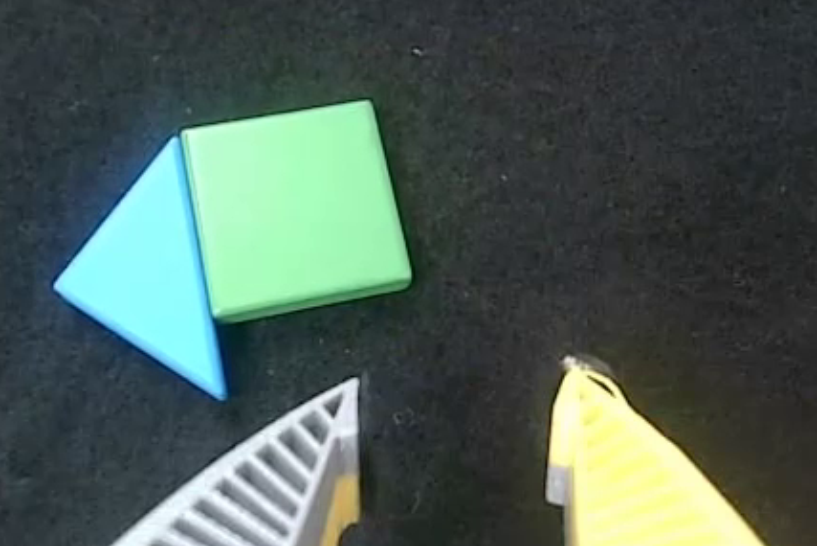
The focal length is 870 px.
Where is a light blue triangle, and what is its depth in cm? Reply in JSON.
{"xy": [148, 280], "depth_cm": 14.8}
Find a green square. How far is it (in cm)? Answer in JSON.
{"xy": [293, 207], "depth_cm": 15.3}
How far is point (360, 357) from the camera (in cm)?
15.7
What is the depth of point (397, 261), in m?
0.153
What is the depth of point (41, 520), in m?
0.145
